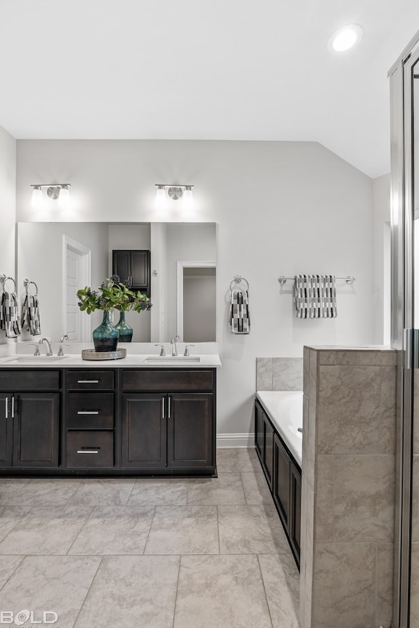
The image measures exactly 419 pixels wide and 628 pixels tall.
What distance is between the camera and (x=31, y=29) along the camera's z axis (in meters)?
2.11

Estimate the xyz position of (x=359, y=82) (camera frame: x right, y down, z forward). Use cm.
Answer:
(99, -153, 250)

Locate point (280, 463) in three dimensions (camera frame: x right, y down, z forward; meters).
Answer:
(0.41, 0.87, 2.23)

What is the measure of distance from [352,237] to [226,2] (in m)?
2.08

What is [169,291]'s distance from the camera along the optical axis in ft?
10.9

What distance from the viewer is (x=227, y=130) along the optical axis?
3155mm

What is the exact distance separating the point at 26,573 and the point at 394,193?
88.7 inches

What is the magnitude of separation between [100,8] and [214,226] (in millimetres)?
1712

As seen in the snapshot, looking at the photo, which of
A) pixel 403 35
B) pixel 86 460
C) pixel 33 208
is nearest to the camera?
pixel 403 35

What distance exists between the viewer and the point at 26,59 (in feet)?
7.65

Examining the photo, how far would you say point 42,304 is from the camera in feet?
10.8

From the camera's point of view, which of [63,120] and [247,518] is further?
[63,120]

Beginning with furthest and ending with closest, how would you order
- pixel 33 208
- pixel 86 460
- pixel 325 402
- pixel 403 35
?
pixel 33 208, pixel 86 460, pixel 403 35, pixel 325 402

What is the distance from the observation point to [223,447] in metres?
3.36

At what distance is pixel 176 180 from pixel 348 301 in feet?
6.10

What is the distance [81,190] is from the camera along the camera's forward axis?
10.9 feet

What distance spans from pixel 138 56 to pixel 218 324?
2.05 metres

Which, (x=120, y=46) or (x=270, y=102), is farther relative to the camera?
(x=270, y=102)

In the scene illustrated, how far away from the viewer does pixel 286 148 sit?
3343mm

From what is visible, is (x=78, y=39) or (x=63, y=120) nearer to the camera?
(x=78, y=39)

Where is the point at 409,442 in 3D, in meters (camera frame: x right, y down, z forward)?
(0.66, 0.42, 1.27)

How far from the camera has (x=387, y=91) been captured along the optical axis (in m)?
2.51

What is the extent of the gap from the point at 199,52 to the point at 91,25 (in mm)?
630
